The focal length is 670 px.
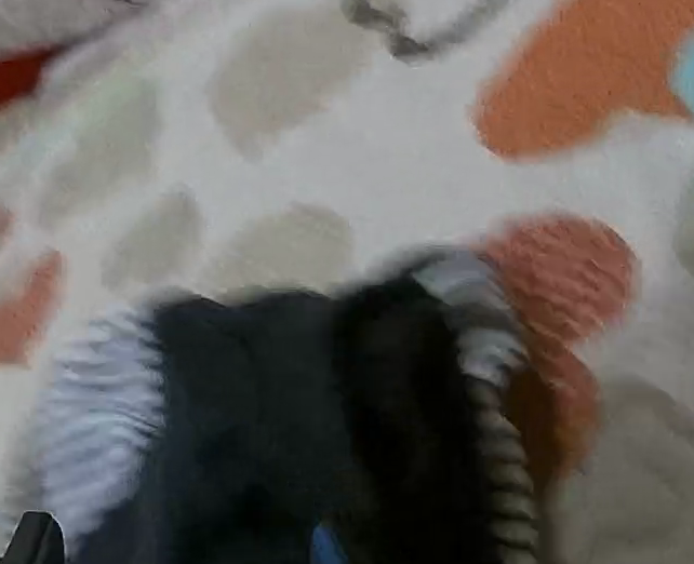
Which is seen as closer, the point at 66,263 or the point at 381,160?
the point at 381,160

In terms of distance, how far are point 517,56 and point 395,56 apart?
0.070 meters

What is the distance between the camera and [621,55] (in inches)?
8.47

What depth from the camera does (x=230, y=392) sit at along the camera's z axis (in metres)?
0.149

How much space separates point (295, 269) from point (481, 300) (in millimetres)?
107

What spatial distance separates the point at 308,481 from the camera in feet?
0.435

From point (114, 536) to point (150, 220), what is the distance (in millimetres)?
214

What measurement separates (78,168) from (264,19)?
0.165m

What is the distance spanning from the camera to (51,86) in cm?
62.0

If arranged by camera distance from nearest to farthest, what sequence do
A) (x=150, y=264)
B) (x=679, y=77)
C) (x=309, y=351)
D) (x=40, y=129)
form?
(x=309, y=351) < (x=679, y=77) < (x=150, y=264) < (x=40, y=129)

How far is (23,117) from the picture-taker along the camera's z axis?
2.013 feet

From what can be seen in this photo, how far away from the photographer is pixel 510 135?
22.7 cm

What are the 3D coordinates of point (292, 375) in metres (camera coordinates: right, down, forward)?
(-0.012, 0.021, 0.145)

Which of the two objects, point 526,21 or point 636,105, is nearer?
point 636,105

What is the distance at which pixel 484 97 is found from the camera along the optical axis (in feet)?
0.806

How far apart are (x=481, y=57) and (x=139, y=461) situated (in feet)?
0.668

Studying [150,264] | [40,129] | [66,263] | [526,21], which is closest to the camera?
[526,21]

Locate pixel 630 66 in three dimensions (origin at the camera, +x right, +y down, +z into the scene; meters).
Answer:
(0.103, -0.076, 0.210)

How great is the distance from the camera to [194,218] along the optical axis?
1.033ft

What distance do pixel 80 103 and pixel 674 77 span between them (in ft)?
1.505

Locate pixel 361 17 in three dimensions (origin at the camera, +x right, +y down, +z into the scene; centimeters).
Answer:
(1.3, -13.9, 33.4)

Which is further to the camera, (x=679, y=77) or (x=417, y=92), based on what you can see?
(x=417, y=92)

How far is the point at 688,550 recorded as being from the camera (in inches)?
4.97
